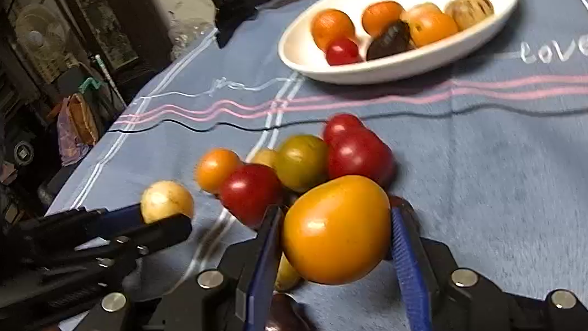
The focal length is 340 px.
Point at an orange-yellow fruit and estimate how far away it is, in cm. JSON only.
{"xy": [337, 228], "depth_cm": 10.5}
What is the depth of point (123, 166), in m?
0.375
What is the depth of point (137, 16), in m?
1.388
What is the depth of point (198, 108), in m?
0.398
